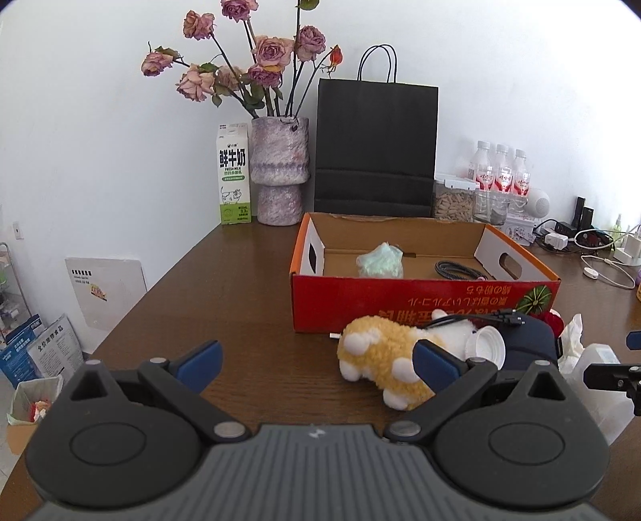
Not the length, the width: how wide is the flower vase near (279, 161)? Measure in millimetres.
I'd estimate 128 millimetres.
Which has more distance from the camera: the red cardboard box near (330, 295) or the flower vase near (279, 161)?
Probably the flower vase.
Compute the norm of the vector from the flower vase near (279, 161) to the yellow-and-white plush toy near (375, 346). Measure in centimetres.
It comes to 47.7 centimetres.
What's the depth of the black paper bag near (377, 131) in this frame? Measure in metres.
It's 0.568 metres away.
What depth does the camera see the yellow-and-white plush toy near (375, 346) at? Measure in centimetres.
Roughly 23.2 centimetres.
